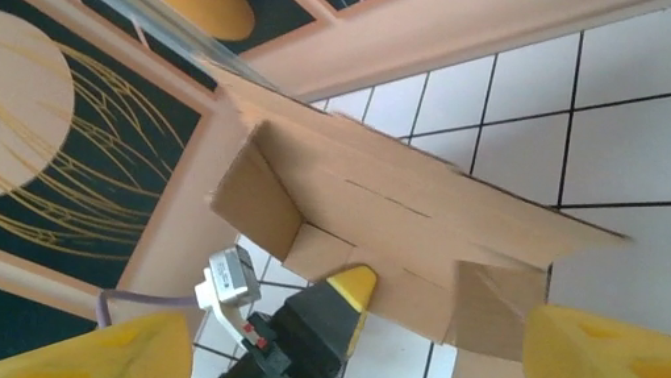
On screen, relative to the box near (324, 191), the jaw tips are lower.
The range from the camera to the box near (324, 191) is 0.275 m.
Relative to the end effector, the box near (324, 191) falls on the left.
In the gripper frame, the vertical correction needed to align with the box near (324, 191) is 0.073 m down.
